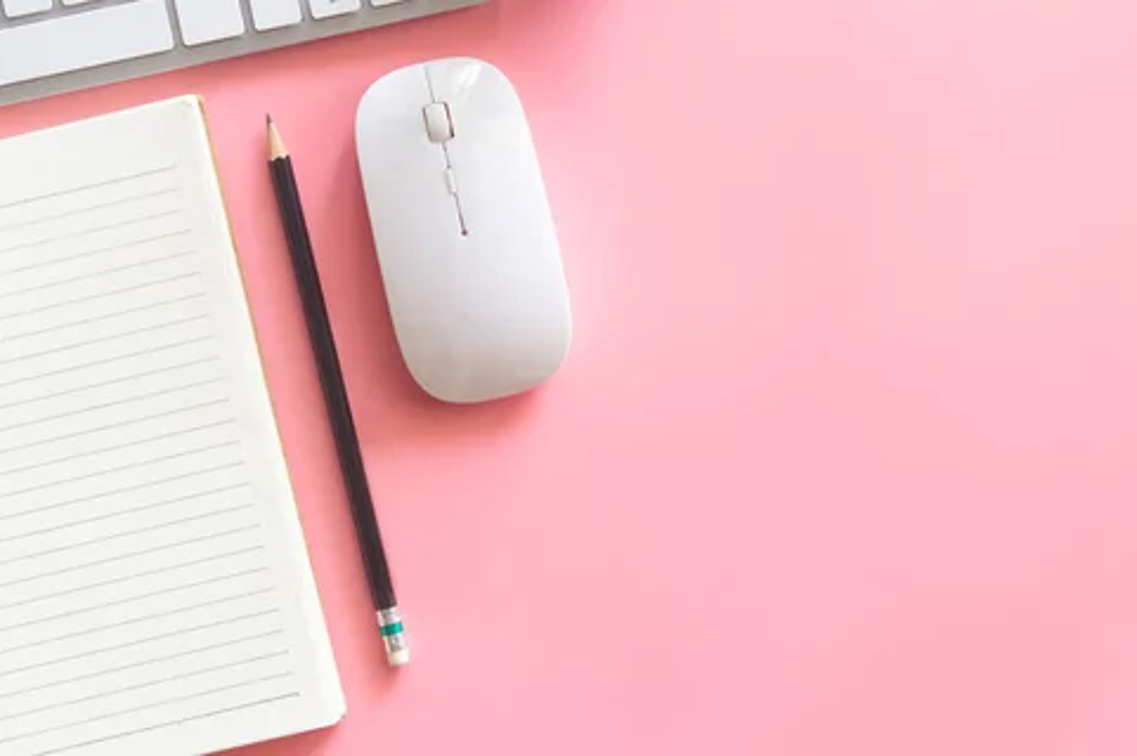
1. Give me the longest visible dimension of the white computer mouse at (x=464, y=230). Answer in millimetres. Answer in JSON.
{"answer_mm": 111}
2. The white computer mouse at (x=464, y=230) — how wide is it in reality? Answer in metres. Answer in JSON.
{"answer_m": 0.057}
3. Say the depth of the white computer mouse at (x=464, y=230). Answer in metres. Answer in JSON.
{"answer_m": 0.703}
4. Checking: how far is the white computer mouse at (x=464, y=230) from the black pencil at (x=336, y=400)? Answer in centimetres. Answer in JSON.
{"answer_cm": 7.3}
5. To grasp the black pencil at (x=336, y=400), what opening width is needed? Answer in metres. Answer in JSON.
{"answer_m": 0.006}
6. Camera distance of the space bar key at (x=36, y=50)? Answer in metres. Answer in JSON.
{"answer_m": 0.718}
